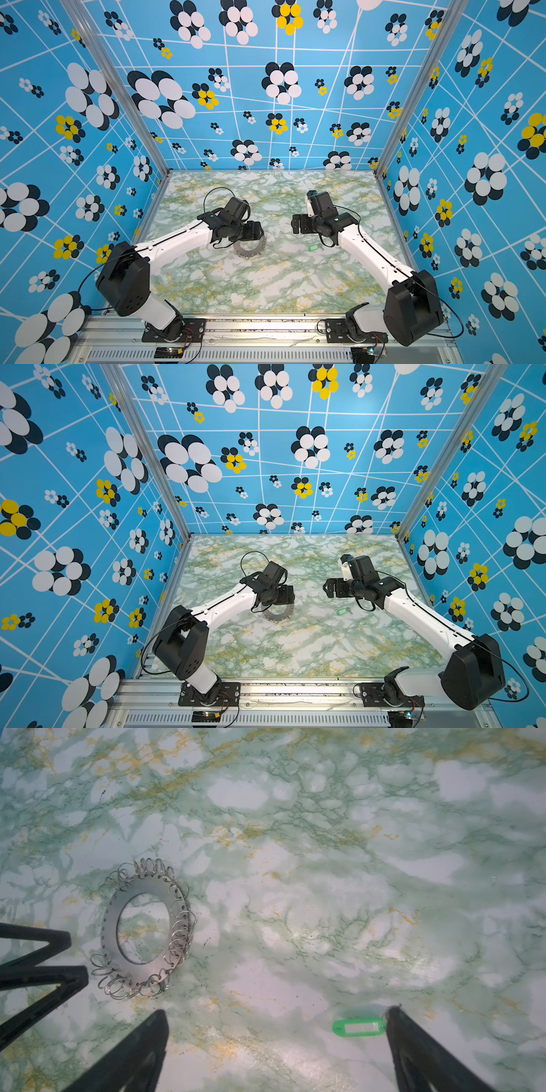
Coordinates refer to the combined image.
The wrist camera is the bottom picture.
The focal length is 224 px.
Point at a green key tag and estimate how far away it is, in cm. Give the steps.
Location: (358, 1027)
Edge pixels: (332, 1028), (385, 1026)
Apparent span = √((385 − 332)² + (1028 − 1026)²) = 53 px
Real span ≈ 4.8 cm
Depth = focal length × real span ÷ apparent span = 224 × 4.8 ÷ 53 = 20.3 cm
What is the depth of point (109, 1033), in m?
0.27
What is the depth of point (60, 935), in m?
0.22
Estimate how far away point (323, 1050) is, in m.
0.22
